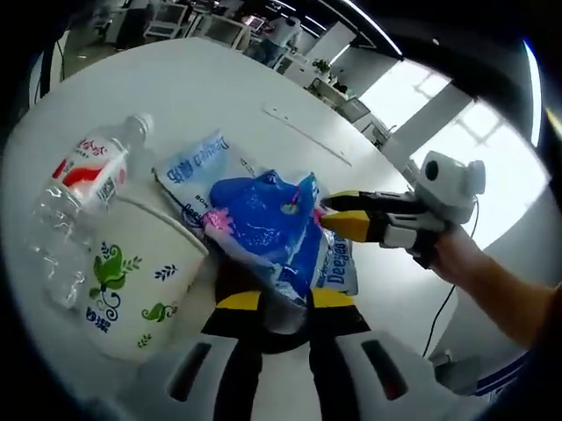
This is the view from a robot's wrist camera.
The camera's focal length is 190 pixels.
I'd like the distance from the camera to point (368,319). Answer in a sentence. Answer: The camera's distance to point (368,319) comes out to 8.6 inches.
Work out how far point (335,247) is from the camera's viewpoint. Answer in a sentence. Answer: Looking through the camera, point (335,247) is about 7.6 inches away.
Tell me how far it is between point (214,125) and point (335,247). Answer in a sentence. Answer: A string stretched from point (214,125) to point (335,247) would measure 9.5 inches.
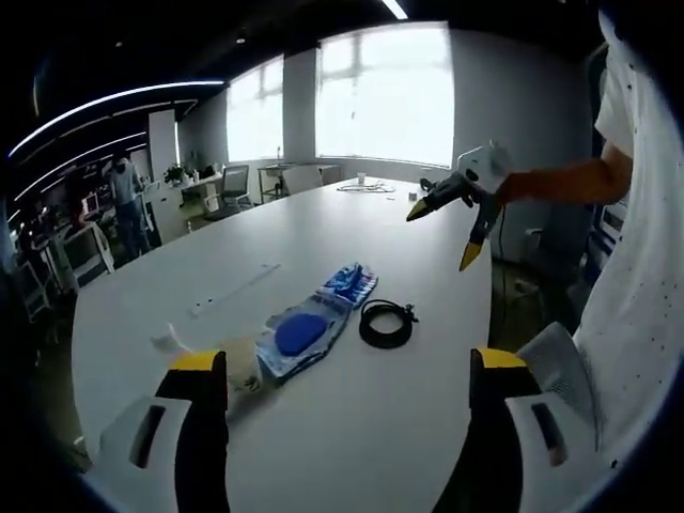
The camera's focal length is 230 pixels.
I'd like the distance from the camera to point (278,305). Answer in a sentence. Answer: The camera's distance to point (278,305) comes out to 19.3 inches.
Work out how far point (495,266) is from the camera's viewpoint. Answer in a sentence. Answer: Looking through the camera, point (495,266) is about 80.9 inches away.
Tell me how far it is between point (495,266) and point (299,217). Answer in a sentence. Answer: A string stretched from point (495,266) to point (299,217) would measure 82.7 inches.
